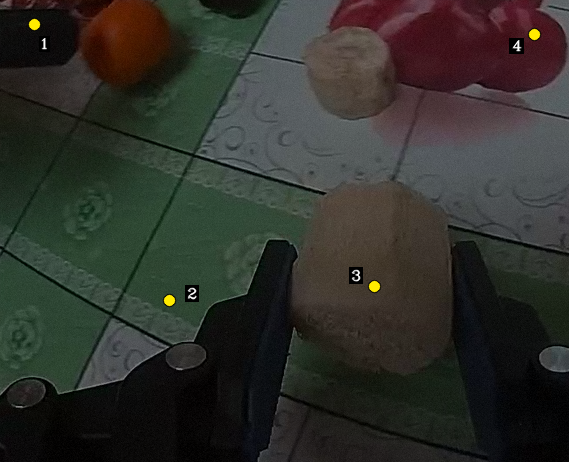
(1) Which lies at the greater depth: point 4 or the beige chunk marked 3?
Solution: Point 4.
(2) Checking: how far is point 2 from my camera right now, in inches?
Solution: 6.3 inches.
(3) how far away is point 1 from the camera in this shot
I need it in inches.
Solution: 5.7 inches.
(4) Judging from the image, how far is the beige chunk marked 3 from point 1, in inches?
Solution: 5.0 inches.
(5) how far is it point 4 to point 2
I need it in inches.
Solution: 6.0 inches.
